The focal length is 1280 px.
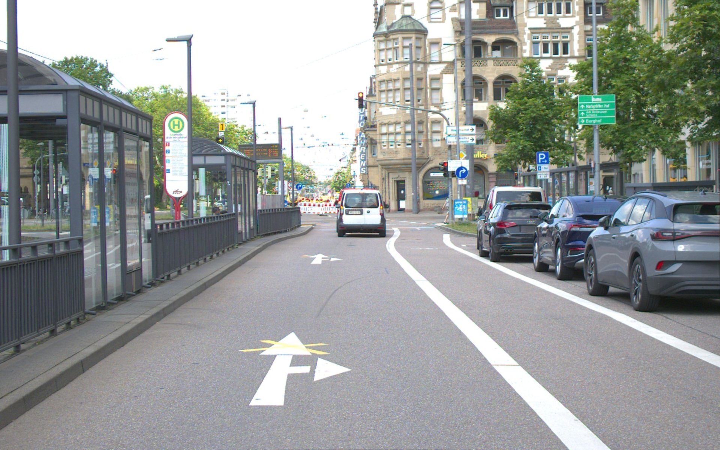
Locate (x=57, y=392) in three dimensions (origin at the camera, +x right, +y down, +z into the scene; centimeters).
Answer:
(-224, 127, 957)

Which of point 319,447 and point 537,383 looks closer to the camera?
point 319,447

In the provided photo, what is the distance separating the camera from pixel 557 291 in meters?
20.5

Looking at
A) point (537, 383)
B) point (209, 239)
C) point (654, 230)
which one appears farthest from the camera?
point (209, 239)

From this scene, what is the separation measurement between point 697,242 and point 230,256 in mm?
14843

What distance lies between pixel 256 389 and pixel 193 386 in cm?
54

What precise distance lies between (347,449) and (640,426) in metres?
2.09

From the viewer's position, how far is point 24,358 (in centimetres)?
1106

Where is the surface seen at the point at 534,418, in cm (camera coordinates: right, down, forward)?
(121, 134, 875)

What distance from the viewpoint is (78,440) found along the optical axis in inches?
318

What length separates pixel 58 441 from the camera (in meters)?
8.00

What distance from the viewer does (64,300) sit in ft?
41.4

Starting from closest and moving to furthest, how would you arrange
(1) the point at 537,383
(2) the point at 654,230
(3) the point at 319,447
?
(3) the point at 319,447 < (1) the point at 537,383 < (2) the point at 654,230

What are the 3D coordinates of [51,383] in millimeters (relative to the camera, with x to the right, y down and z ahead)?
(-2336, 1234, 9808)

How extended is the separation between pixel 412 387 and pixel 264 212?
31388mm

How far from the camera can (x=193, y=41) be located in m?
25.9

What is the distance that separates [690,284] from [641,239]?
1.41m

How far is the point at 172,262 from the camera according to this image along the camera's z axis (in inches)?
794

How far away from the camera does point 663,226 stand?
16622 millimetres

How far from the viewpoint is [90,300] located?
45.9 feet

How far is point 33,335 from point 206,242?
44.7ft

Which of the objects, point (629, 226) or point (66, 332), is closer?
point (66, 332)

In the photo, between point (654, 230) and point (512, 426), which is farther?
point (654, 230)
